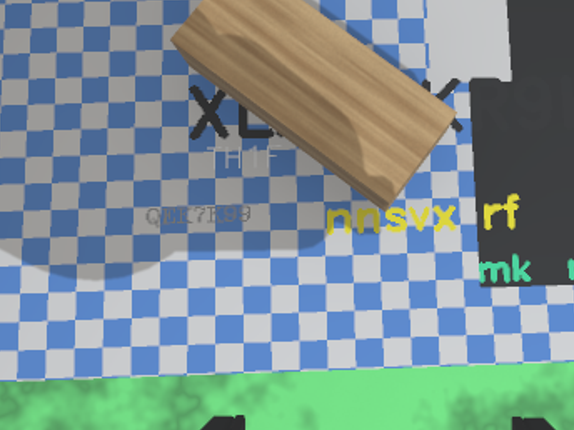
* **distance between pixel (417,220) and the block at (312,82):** 5.4 cm
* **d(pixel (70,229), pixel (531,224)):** 13.9 cm
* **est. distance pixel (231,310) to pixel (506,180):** 9.2 cm
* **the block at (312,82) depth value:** 20.7 cm
